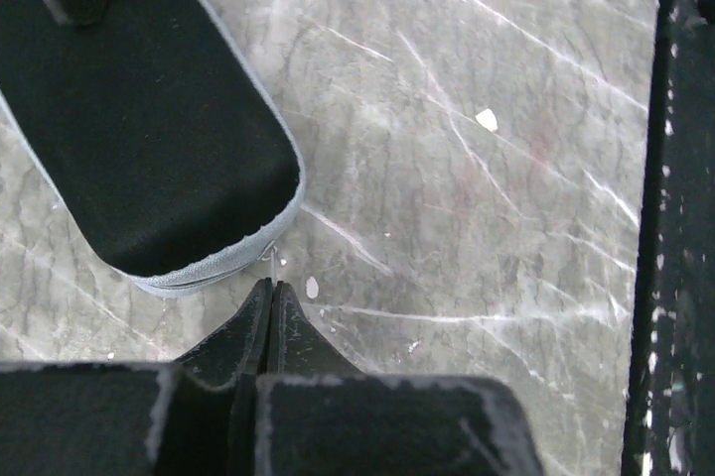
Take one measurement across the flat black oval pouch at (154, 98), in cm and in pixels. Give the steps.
Actual size ≈ 7.0 cm
Edges: (38, 168), (237, 49)
Apparent size = √((237 - 38)² + (168 - 49)²) = 232 px
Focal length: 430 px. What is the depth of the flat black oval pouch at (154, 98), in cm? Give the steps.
Depth = focal length · actual size / apparent size = 430 · 7.0 / 232 = 13.0 cm
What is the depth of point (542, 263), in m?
0.178
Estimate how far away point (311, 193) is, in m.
0.178
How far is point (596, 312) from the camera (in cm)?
17.6
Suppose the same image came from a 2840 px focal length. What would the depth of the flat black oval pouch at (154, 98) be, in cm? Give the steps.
Depth = focal length · actual size / apparent size = 2840 · 7.0 / 232 = 85.7 cm
